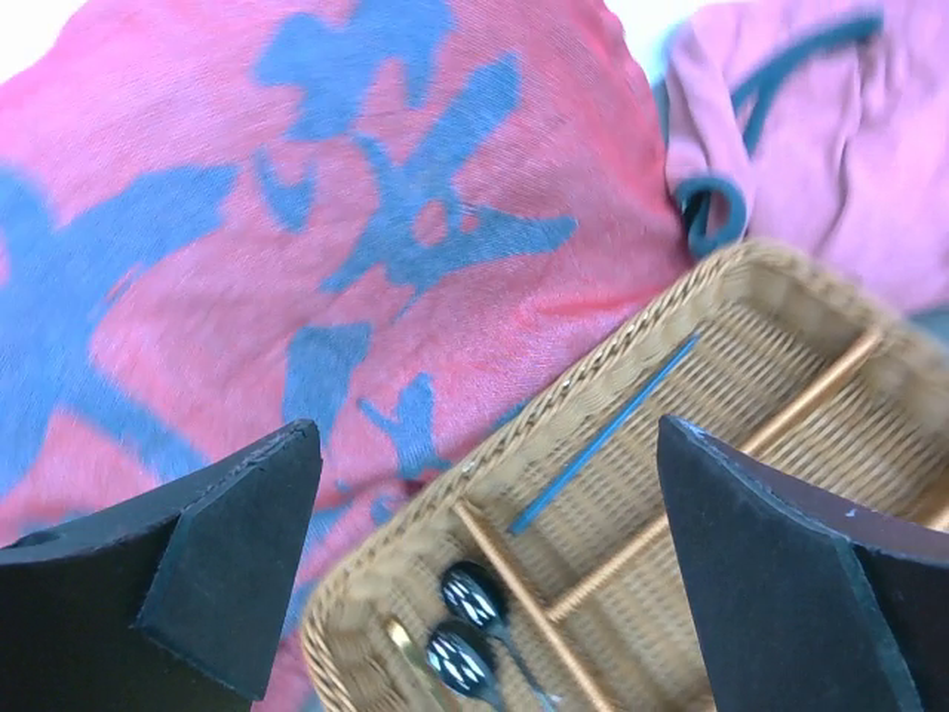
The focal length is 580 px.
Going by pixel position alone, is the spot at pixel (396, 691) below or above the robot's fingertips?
In the photo, the spot at pixel (396, 691) is below the robot's fingertips.
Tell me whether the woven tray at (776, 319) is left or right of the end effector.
Easy: right.
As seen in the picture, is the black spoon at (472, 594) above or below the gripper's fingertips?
The black spoon at (472, 594) appears below the gripper's fingertips in the picture.
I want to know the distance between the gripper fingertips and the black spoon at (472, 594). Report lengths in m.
Something like 0.247m.
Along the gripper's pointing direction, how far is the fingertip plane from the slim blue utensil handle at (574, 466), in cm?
11.7cm from the fingertips.
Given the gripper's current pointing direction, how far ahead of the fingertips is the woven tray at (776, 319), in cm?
About 20.2cm along the axis.
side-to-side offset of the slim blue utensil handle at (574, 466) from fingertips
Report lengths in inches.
2.4in right to line up with the slim blue utensil handle at (574, 466).
